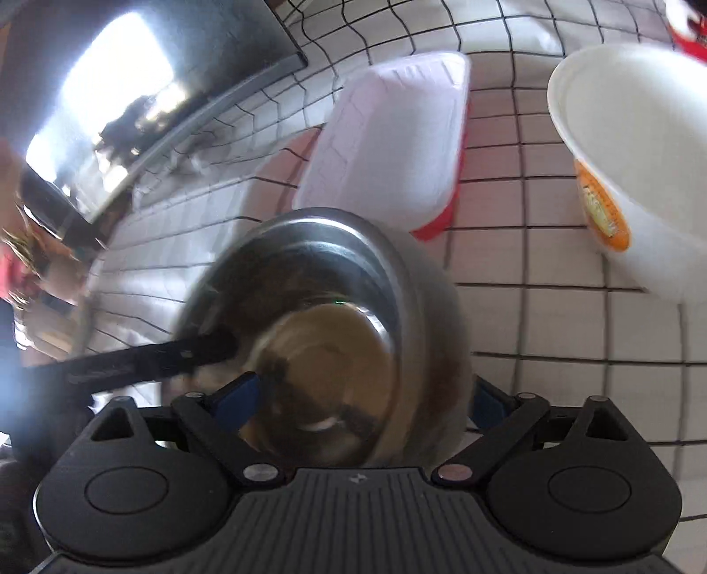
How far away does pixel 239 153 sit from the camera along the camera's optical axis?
0.39m

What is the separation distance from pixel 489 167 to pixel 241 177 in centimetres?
20.7

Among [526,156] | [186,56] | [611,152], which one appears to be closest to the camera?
[611,152]

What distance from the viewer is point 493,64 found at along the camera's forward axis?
0.21 meters

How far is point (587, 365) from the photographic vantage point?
0.13m

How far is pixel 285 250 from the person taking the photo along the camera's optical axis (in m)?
0.15

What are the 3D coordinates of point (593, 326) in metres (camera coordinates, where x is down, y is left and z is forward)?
(0.013, -0.118, 0.136)

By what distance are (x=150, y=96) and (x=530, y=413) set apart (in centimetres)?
45.4

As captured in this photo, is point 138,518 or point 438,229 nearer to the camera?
point 138,518

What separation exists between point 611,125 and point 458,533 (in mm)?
198

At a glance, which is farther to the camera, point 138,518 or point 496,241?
point 496,241

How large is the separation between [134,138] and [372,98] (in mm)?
350

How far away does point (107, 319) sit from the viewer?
448 mm

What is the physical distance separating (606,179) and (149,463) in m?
0.15

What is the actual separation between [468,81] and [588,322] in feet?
0.58

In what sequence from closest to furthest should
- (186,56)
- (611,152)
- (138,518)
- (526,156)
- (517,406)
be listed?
(138,518) < (517,406) < (611,152) < (526,156) < (186,56)

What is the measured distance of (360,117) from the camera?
26.1cm

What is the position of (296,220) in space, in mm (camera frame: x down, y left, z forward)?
(-35, 27, 139)

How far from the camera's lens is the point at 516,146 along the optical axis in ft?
0.66

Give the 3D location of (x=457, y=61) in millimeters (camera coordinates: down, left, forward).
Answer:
(-186, -76, 200)

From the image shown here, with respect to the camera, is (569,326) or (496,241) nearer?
(569,326)

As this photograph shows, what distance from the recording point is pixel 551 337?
146 millimetres

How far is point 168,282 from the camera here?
0.999 ft
